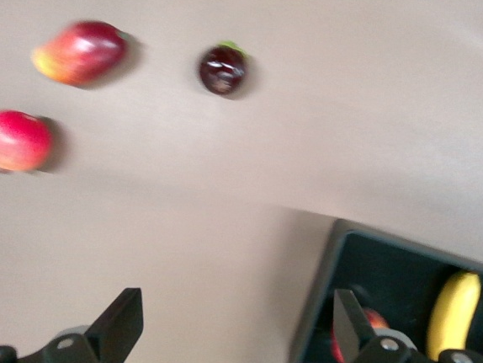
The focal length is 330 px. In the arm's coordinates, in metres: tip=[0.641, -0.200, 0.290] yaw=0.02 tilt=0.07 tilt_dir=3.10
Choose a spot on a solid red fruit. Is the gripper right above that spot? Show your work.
Solid red fruit: at (18, 139)
Going straight down, the gripper lands at: (266, 210)
Error right in the picture ~ -0.310 m
Error up in the picture ~ 0.103 m
Picture right, in the arm's axes = (cos(yaw), sin(yaw)) = (cos(0.02), sin(0.02)) = (1.000, 0.020)
Picture up, in the arm's axes = (-sin(yaw), cos(yaw)) = (-0.020, 1.000)
Move = error right * picture right + error up * picture up = -0.310 * (1.000, 0.020) + 0.103 * (-0.020, 1.000) = (-0.312, 0.097) m
Goal = tip + move = (0.641, -0.200) + (-0.312, 0.097) = (0.329, -0.103) m
Distance to move = sqrt((-0.312)**2 + 0.097**2) = 0.327 m
Lined up (within 0.02 m)? 0.327 >= 0.02, so no
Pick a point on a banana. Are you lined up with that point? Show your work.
Banana: at (454, 307)
Going straight down, the gripper lands at: (266, 210)
Error right in the picture ~ 0.239 m
Error up in the picture ~ -0.123 m
Picture right, in the arm's axes = (cos(yaw), sin(yaw)) = (cos(0.02), sin(0.02)) = (1.000, 0.020)
Picture up, in the arm's axes = (-sin(yaw), cos(yaw)) = (-0.020, 1.000)
Move = error right * picture right + error up * picture up = 0.239 * (1.000, 0.020) + (-0.123) * (-0.020, 1.000) = (0.241, -0.118) m
Goal = tip + move = (0.641, -0.200) + (0.241, -0.118) = (0.882, -0.318) m
Distance to move = sqrt(0.241**2 + (-0.118)**2) = 0.268 m
Lined up (within 0.02 m)? 0.268 >= 0.02, so no
